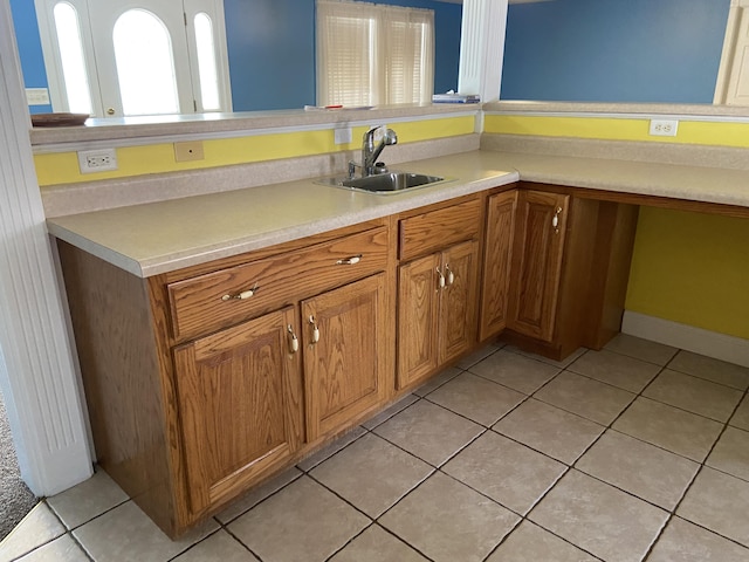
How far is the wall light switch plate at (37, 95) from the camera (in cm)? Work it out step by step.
Edge pixels: (26, 96), (49, 96)
Actual size ≈ 15.7 cm
Apparent size = 49 - 26 = 23 px
Focal length ≈ 570 px
Distance from the camera = focal length × actual size / apparent size = 570 × 15.7 / 23 = 389.1 cm
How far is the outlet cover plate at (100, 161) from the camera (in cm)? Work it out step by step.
Edge pixels: (78, 162), (117, 158)
Actual size ≈ 11.6 cm
Apparent size = √((117 - 78)² + (162 - 158)²) = 39 px
Distance from the camera = focal length × actual size / apparent size = 570 × 11.6 / 39 = 169.5 cm
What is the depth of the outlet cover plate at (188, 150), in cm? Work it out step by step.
Edge pixels: (173, 151), (203, 151)
Actual size ≈ 10.2 cm
Apparent size = 203 - 173 = 30 px
Distance from the camera = focal length × actual size / apparent size = 570 × 10.2 / 30 = 193.8 cm
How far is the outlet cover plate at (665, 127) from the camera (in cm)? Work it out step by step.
Edge pixels: (649, 127), (677, 128)
Actual size ≈ 12.9 cm
Apparent size = √((677 - 649)² + (128 - 127)²) = 28 px
Distance from the camera = focal length × actual size / apparent size = 570 × 12.9 / 28 = 262.6 cm
